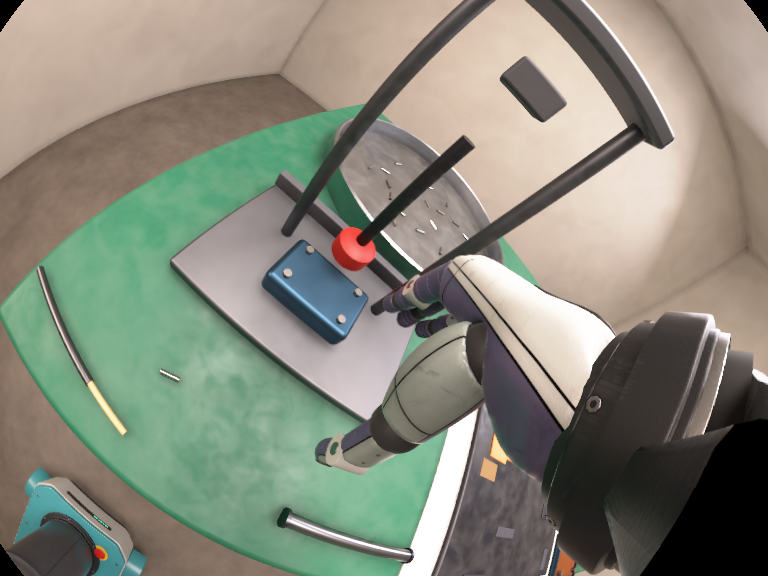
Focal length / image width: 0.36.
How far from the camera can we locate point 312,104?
6.724 ft

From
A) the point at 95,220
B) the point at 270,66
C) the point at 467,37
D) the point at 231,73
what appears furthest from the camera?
the point at 270,66

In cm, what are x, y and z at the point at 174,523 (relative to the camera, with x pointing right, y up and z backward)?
(-68.3, -76.8, -48.0)

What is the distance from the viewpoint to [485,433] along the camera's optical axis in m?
0.43

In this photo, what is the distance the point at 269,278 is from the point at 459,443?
15.29 inches

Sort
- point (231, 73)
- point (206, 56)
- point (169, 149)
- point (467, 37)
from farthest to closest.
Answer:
point (231, 73), point (467, 37), point (206, 56), point (169, 149)

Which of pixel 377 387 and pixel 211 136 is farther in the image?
pixel 211 136

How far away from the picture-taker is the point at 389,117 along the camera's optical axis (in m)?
2.04

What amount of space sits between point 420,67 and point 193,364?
14.06 inches

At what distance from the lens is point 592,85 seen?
124.7 cm

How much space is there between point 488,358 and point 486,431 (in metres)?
0.47

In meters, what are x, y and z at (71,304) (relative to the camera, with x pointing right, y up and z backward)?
(-0.332, -0.018, -0.159)

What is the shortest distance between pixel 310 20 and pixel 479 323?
9.365 ft

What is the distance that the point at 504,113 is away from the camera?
169.7 centimetres

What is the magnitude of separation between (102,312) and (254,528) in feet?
0.91

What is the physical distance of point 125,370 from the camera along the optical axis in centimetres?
18.3

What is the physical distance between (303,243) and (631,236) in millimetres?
2826

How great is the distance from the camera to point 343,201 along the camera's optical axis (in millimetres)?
461

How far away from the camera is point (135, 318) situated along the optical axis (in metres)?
0.21

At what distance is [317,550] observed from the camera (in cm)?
20.8

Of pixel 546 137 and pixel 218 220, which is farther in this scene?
pixel 546 137

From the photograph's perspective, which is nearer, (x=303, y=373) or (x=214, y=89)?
(x=303, y=373)

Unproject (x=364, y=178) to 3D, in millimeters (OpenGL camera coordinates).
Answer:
(-42, 237, -568)
